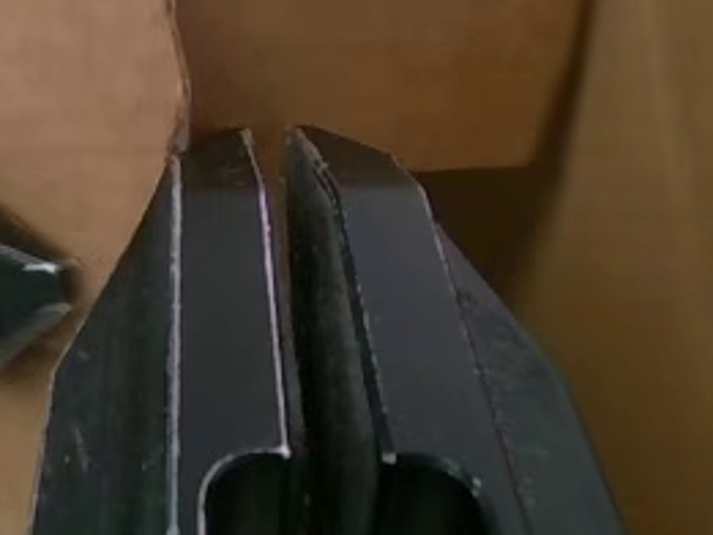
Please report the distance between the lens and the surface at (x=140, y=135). 9.7 centimeters.
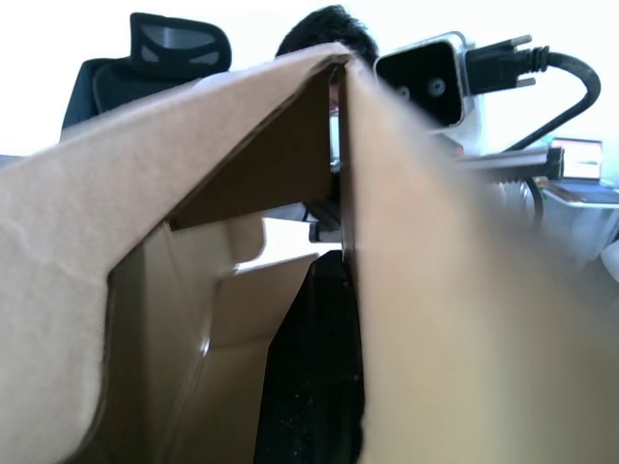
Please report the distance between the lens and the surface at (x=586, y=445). 6.6 centimeters.
